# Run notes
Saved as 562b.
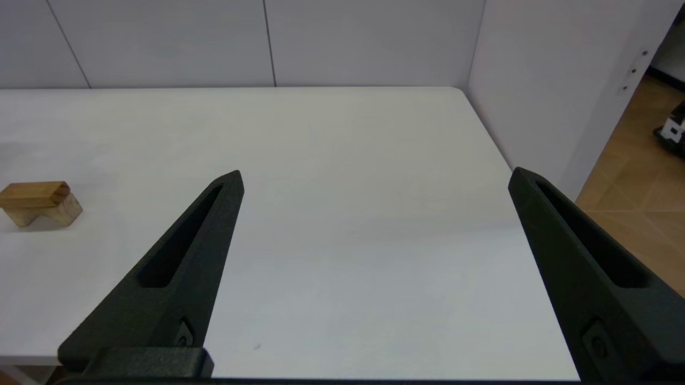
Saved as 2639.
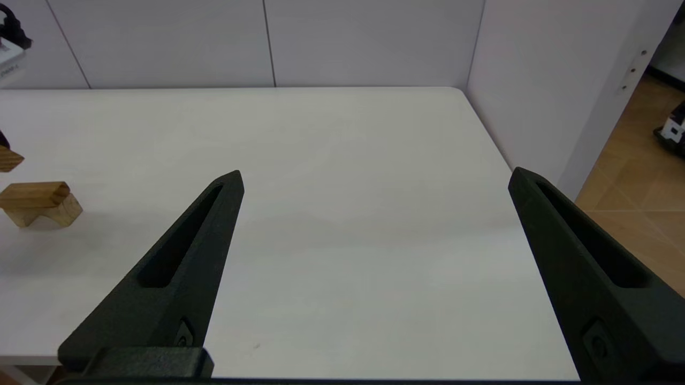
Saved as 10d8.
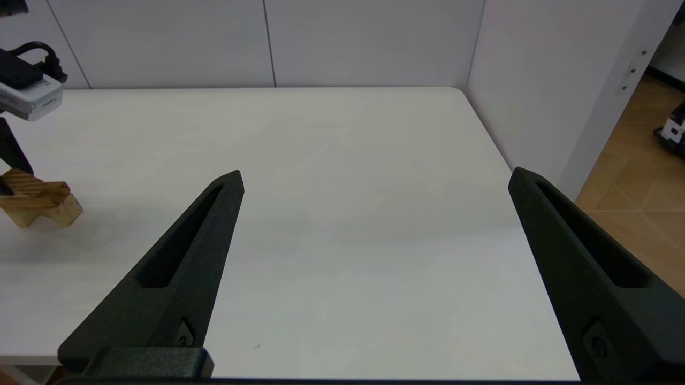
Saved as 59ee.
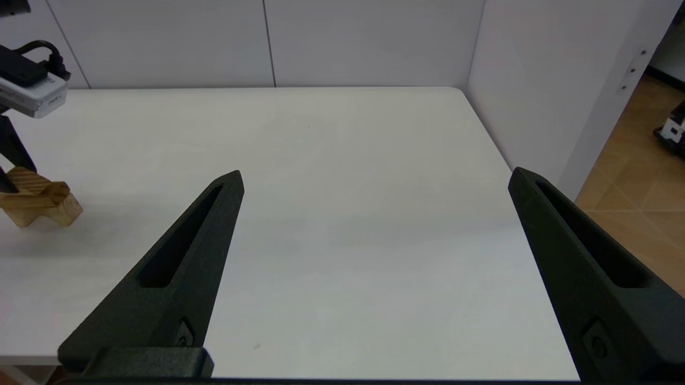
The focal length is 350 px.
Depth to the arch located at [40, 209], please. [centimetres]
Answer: 36.3 centimetres
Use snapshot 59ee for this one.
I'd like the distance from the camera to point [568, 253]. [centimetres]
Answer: 8.9 centimetres
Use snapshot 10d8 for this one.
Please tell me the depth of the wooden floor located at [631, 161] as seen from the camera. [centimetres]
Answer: 193.3 centimetres
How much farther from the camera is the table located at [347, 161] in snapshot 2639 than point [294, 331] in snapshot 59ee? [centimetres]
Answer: 19.3 centimetres
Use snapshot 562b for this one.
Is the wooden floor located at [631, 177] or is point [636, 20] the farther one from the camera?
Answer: the wooden floor located at [631, 177]
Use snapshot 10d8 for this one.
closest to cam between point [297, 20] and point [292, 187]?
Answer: point [292, 187]
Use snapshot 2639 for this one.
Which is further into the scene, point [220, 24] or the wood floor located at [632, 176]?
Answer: the wood floor located at [632, 176]
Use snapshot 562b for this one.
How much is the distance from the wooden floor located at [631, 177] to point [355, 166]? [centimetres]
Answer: 202.4 centimetres
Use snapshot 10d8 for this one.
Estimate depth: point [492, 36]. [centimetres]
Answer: 53.9 centimetres
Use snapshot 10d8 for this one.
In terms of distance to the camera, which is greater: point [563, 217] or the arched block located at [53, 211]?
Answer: the arched block located at [53, 211]
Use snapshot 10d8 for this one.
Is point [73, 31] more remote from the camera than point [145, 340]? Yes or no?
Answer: yes
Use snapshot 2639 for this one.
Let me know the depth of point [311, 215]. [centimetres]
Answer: 39.2 centimetres
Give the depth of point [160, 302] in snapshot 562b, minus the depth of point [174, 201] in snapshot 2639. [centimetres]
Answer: -34.3 centimetres
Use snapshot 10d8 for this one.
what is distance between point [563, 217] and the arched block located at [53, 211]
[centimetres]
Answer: 46.1 centimetres
